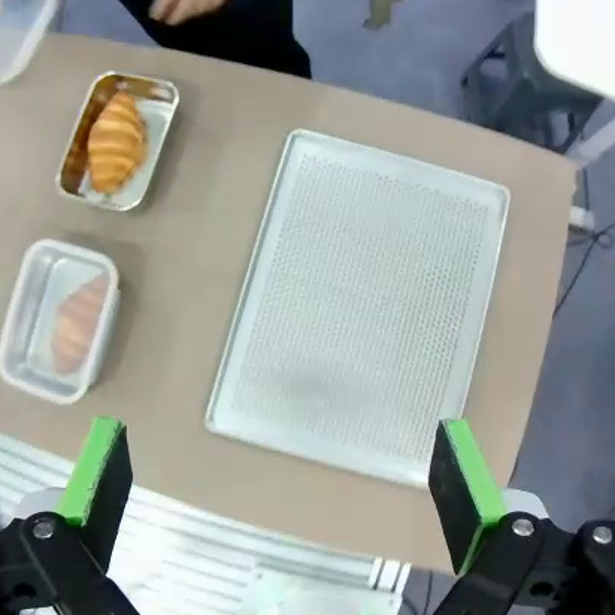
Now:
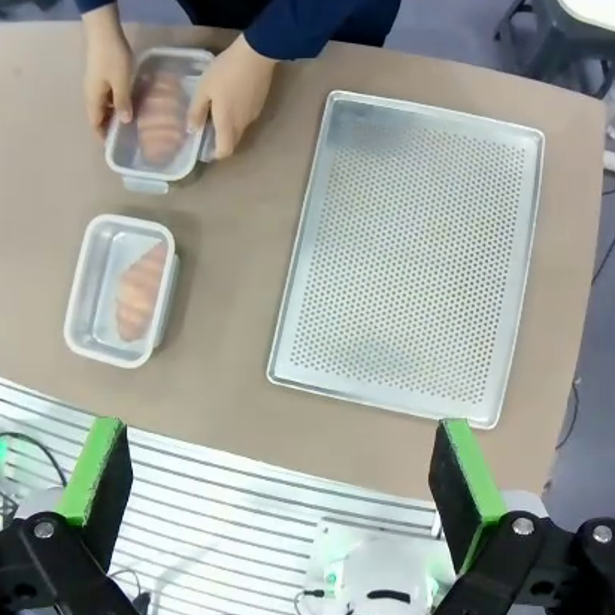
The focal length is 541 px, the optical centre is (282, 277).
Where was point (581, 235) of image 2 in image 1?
[539, 295]
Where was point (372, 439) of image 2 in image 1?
[311, 492]
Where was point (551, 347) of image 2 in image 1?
[501, 407]
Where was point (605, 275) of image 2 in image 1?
[554, 327]
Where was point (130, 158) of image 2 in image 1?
[78, 183]
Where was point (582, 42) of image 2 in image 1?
[552, 96]
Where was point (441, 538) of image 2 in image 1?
[380, 584]
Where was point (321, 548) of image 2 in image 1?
[255, 593]
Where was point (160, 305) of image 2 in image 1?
[98, 339]
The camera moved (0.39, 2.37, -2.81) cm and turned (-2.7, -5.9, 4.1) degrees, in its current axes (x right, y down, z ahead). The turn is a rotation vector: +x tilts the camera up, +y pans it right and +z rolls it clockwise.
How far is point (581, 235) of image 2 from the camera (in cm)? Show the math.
In image 1: (539, 295)
Lens distortion: too large to triangulate
Estimated depth ≈ 66.1 cm
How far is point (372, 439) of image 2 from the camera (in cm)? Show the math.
In image 1: (311, 492)
Lens distortion: too large to triangulate
Estimated depth ≈ 67.8 cm
